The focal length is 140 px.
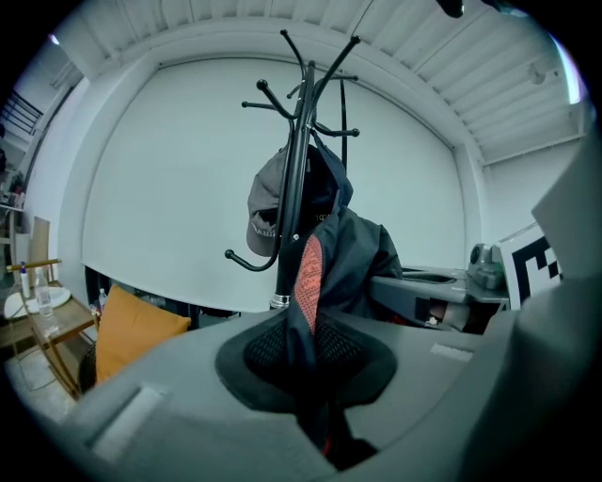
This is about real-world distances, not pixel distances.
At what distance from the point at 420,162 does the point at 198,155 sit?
1.60 metres

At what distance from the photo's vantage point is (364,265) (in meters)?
0.12

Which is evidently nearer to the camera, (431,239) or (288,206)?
(288,206)

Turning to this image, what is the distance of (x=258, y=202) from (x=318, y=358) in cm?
28.0

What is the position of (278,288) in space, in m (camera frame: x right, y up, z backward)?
(-0.043, -0.094, -0.259)

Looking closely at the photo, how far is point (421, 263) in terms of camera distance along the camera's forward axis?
0.82 meters

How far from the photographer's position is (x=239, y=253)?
1.957 feet

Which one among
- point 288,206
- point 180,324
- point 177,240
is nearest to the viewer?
point 288,206

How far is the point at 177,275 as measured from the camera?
1.721 ft

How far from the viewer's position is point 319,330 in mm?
90

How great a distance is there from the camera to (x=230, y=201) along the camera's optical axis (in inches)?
23.50

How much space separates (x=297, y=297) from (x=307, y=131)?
0.32 metres

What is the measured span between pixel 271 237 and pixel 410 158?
1.27m

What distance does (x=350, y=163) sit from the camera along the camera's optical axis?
29.20 inches

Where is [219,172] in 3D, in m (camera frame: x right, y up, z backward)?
(-0.391, 0.319, -0.589)

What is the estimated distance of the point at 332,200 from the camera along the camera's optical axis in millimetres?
270

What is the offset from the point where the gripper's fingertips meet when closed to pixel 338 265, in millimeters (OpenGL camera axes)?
(21, 32, -1)

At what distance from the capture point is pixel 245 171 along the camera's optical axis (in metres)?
0.62

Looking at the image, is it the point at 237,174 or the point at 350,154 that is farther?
the point at 350,154

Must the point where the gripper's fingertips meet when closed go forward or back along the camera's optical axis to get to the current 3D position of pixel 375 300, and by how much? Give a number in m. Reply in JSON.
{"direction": "forward", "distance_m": 0.022}

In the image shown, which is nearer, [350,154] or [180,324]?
[180,324]

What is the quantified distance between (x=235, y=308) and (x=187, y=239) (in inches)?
15.11

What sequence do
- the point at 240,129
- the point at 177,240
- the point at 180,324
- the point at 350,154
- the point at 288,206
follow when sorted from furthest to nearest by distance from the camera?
the point at 350,154 > the point at 240,129 > the point at 177,240 > the point at 180,324 > the point at 288,206

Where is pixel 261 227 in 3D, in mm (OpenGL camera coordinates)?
(-83, 25, -291)

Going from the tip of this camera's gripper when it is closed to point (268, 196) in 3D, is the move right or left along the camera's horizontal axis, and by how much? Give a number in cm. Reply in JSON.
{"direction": "left", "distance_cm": 7.9}

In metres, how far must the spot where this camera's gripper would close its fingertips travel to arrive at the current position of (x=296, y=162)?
0.26

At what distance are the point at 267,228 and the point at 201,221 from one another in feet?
1.54
